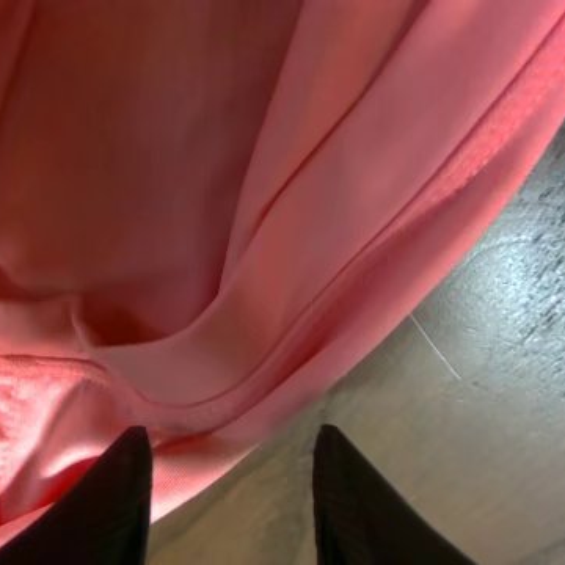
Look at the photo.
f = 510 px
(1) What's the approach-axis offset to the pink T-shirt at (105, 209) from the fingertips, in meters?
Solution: 0.022 meters
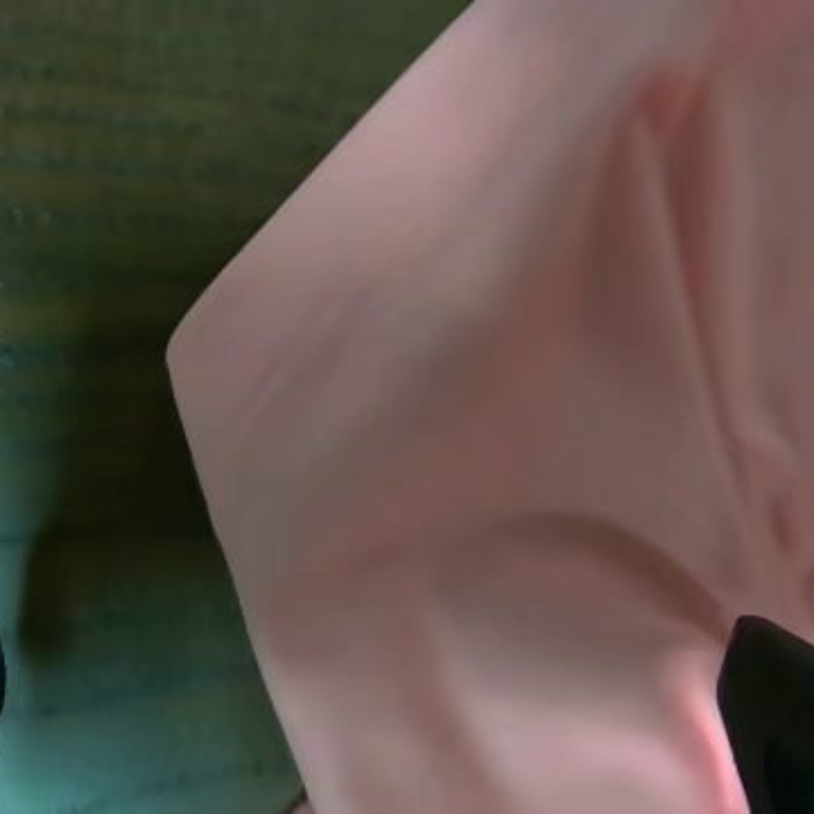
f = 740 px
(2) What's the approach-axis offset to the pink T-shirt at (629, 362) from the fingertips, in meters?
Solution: 0.038 meters
